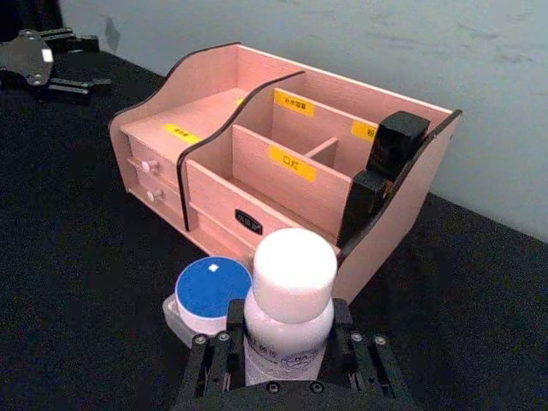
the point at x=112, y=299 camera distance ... 11.3 in
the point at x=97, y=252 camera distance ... 12.8 in
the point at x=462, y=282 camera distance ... 12.6 in
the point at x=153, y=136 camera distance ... 13.2 in
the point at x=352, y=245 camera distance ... 8.5 in
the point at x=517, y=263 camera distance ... 13.5 in
